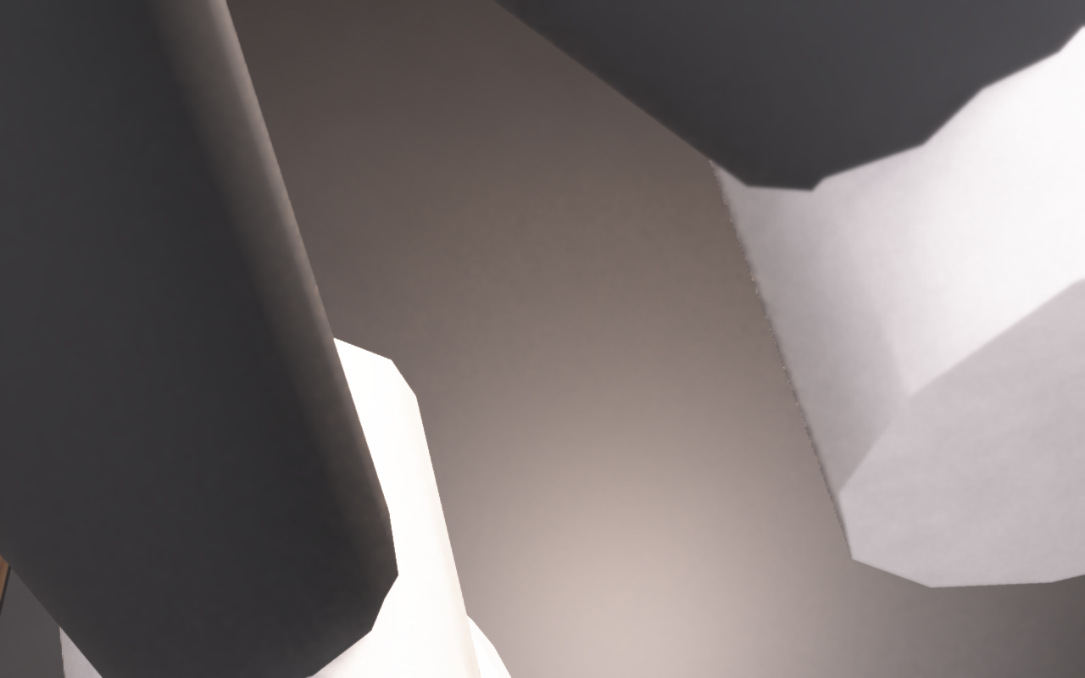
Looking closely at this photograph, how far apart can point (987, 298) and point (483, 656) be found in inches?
16.60

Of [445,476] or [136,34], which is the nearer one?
[136,34]

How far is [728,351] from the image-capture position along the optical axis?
2.292 ft

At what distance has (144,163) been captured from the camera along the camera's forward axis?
0.825ft

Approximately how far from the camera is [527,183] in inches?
29.16

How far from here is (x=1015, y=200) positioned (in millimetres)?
196

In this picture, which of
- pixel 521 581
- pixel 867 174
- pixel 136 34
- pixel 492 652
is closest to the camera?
pixel 867 174

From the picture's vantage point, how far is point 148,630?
1.208ft

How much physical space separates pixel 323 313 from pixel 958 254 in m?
0.185

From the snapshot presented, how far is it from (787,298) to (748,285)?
0.486 meters

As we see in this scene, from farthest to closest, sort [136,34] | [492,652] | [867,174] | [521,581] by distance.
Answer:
1. [521,581]
2. [492,652]
3. [136,34]
4. [867,174]

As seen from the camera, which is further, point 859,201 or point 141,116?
point 141,116

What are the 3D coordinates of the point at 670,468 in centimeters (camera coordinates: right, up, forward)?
(4.9, -5.0, 67.2)

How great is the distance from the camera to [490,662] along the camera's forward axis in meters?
0.596

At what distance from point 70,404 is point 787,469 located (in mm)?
426

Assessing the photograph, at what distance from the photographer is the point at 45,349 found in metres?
0.268

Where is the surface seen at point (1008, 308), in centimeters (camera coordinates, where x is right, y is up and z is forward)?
(5.2, 0.3, 19.4)

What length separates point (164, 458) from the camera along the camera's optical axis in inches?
12.13

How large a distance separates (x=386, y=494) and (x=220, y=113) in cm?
20.4

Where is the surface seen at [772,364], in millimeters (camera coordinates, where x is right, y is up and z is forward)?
(91, -10, 695)

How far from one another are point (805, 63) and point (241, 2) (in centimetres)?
63.1

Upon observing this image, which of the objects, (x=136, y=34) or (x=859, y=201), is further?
(x=136, y=34)

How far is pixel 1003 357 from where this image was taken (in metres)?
0.200
